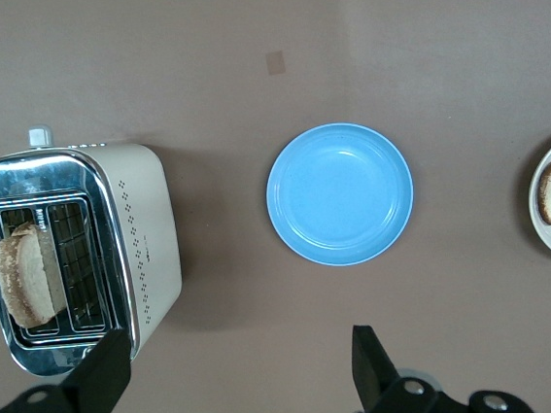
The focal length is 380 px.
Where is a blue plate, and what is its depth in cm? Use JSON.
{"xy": [340, 186], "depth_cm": 52.7}
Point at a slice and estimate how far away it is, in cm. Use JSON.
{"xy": [27, 268], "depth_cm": 35.8}
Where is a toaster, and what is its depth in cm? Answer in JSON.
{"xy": [99, 195], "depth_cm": 37.3}
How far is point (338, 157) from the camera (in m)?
0.52
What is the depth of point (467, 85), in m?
0.50
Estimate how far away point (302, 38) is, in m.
0.51
